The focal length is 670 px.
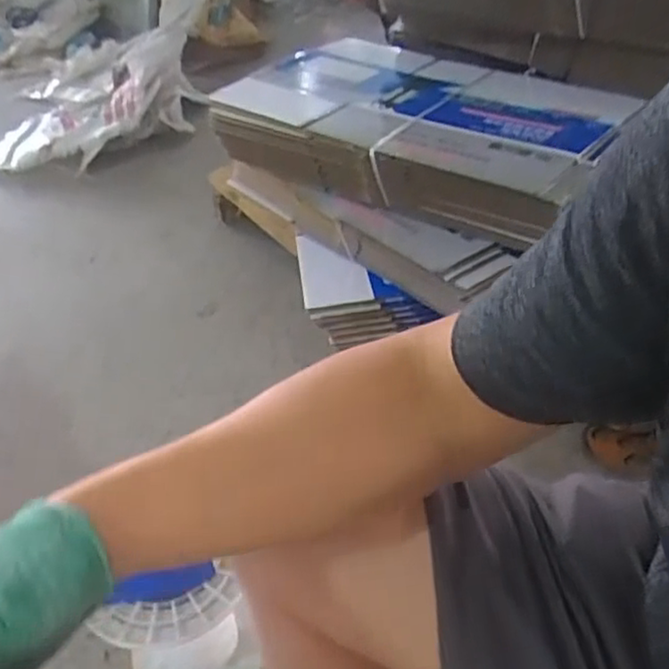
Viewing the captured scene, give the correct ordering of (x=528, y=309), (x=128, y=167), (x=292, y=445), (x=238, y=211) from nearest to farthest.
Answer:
(x=528, y=309) → (x=292, y=445) → (x=238, y=211) → (x=128, y=167)

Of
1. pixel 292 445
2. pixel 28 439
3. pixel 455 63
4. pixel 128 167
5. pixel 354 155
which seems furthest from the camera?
pixel 128 167

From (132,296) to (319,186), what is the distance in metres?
0.516

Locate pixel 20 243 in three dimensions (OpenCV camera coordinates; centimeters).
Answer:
(-66.8, -19.3, 143.3)

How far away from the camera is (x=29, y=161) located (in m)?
1.755

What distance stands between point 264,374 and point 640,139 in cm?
109.2

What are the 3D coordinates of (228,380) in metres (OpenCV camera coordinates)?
(-0.205, 0.089, 1.305)

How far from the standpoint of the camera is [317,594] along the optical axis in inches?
17.71

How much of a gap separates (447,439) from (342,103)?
822mm

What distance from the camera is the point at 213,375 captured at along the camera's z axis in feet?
4.244

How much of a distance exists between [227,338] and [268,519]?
0.963 meters

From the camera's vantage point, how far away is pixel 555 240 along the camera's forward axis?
327 mm

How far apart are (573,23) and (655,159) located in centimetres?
97.4

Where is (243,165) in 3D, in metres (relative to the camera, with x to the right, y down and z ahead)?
(-0.156, -0.289, 1.151)

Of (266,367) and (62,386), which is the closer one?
(62,386)

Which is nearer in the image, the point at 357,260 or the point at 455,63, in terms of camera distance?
the point at 357,260

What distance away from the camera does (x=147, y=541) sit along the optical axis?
0.360 m

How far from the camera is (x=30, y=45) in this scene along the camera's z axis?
7.358ft

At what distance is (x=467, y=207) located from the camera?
0.902 metres

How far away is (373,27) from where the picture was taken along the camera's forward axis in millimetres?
2388

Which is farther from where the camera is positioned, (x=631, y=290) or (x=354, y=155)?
(x=354, y=155)

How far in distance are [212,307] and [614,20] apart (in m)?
0.851

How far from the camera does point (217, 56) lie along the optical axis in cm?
213.1
